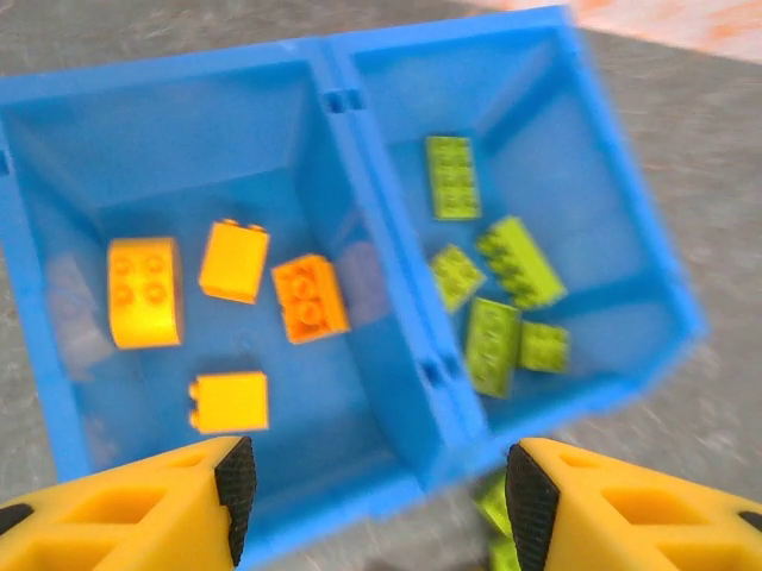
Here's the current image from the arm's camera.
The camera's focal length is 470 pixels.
Straight-line from the fingertips, is the orange lego at 305,280 further than 10 centimeters away? Yes or no? Answer: Yes
Ignoring left and right, is the orange lego at 305,280 up or down from the lime green lego at 450,163 in the picture? Answer: Down
Horizontal position check: is the green brick at 493,324 right or left of the orange lego at 305,280 in the image? Answer: Right
From the camera's view, is my hand to the left of the lime green lego at 450,163? Yes or no? Answer: Yes
Relative to where the lime green lego at 450,163 is in the frame, is the green brick at 493,324 up or down? Answer: Down
